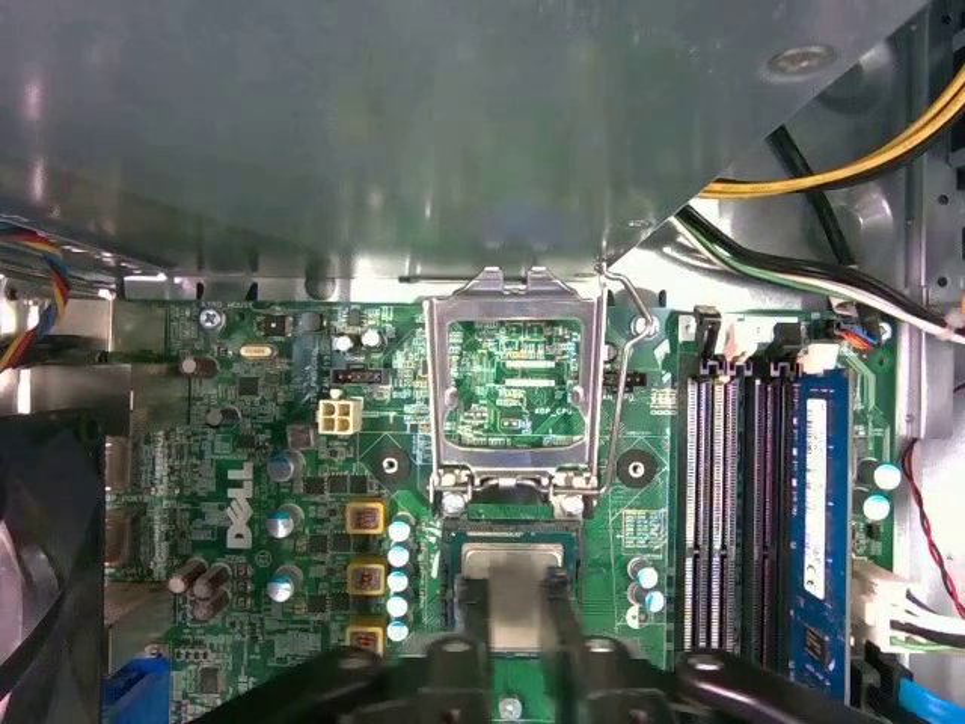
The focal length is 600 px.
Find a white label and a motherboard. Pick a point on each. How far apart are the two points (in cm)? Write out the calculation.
White label: at (816, 460), depth ≈ 16.2 cm
Motherboard: at (303, 521), depth ≈ 18.3 cm
Gap in the image plane ≈ 14.8 cm
Depth gap = 18.3 - 16.2 = 2.1 cm
Total distance = sqrt(gap in the image plane^2 + depth gap^2) = sqrt(14.8^2 + 2.1^2) = 14.9 cm
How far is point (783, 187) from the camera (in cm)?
14.7
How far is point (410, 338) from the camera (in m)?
0.183
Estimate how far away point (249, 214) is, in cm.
11.5
